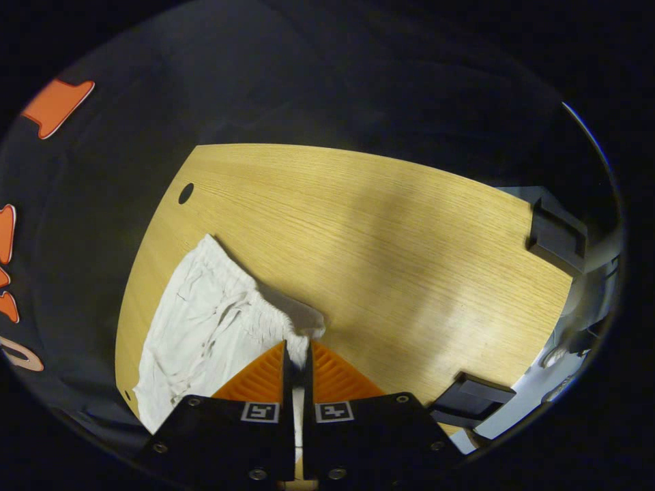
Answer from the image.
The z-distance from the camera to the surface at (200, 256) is 10.5 inches.
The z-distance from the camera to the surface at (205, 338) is 8.6 inches.
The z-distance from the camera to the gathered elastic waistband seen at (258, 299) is 7.3 inches.
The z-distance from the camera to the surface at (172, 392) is 8.3 inches.
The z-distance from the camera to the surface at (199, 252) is 10.6 inches.
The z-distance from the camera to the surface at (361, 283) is 6.9 inches.
